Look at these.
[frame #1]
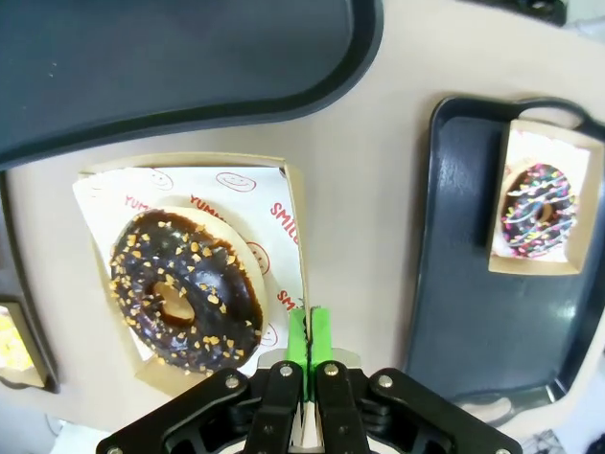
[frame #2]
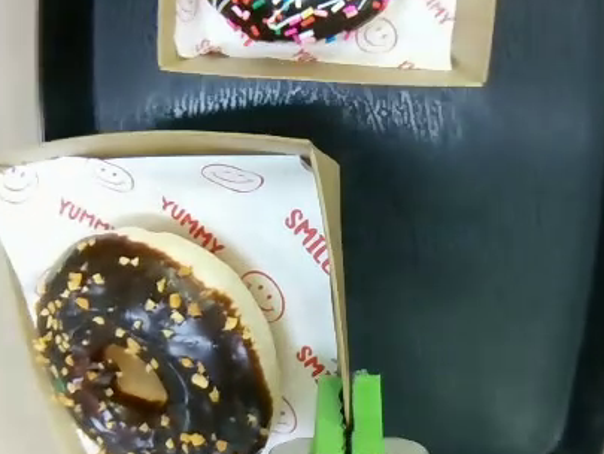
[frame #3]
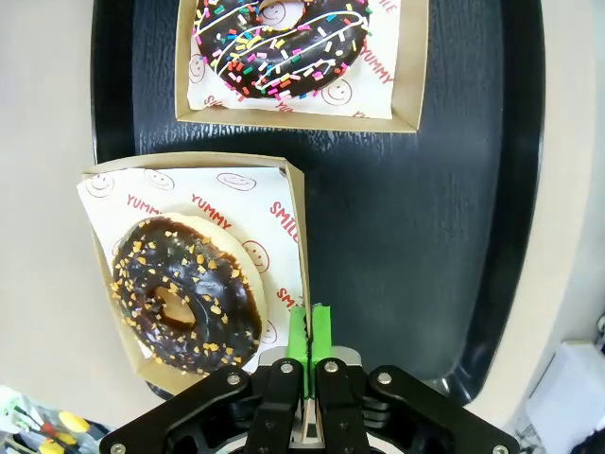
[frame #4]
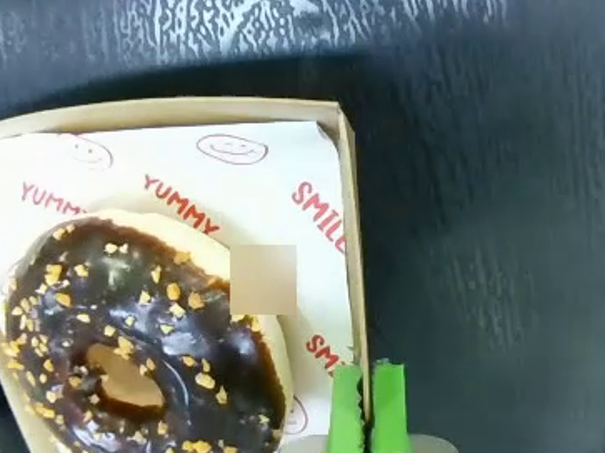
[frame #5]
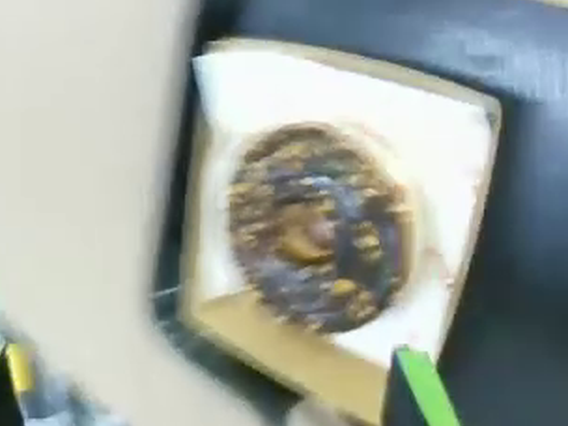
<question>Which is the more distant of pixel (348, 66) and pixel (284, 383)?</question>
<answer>pixel (284, 383)</answer>
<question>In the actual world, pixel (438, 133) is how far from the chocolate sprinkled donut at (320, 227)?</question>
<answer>approx. 6.6 cm</answer>
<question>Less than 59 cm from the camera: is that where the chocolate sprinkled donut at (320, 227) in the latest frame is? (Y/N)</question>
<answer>Y</answer>
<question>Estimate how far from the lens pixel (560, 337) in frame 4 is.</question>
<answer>approx. 19.2 cm</answer>
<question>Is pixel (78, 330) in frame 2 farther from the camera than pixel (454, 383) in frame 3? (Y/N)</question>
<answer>N</answer>
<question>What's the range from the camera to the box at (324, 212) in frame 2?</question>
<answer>approx. 13.9 cm</answer>
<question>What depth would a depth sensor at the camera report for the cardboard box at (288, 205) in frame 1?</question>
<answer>approx. 14.0 cm</answer>
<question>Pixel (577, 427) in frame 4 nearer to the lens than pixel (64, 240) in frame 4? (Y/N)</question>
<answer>N</answer>
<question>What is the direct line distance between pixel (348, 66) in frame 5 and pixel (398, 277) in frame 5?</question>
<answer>approx. 8.9 cm</answer>
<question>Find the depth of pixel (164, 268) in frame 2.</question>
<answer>approx. 14.6 cm</answer>
